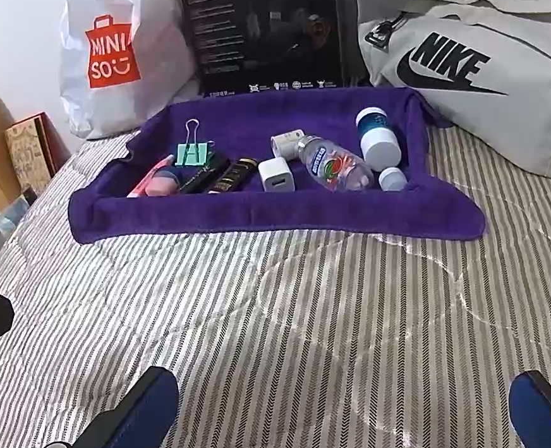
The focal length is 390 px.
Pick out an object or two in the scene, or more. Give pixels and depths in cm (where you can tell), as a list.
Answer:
- purple towel [274,212]: 32.6 cm
- clear bottle [337,163]
- green binder clip [193,153]: 43.8 cm
- blue-capped jar [378,138]: 34.9 cm
- white charger [275,175]: 35.1 cm

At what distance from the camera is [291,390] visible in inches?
9.00

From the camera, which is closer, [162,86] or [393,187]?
[393,187]

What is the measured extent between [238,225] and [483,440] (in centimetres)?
25.6

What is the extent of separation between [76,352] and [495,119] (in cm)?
44.2

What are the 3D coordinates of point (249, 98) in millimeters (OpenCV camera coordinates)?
(-37, -161, 484)

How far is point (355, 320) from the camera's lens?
0.844 ft

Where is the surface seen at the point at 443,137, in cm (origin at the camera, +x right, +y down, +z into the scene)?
(18.5, -10.1, 40.0)

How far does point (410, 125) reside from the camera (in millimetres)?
371

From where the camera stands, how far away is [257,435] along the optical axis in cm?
21.1

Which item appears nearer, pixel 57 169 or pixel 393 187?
pixel 393 187

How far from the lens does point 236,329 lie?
27.4 centimetres

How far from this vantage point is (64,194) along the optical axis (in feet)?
1.620

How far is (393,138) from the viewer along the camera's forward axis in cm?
34.9

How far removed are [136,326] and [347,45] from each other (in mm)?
436

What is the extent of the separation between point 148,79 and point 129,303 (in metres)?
0.335

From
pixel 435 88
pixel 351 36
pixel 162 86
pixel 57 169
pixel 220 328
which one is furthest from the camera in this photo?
pixel 57 169

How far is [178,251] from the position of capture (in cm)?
35.1
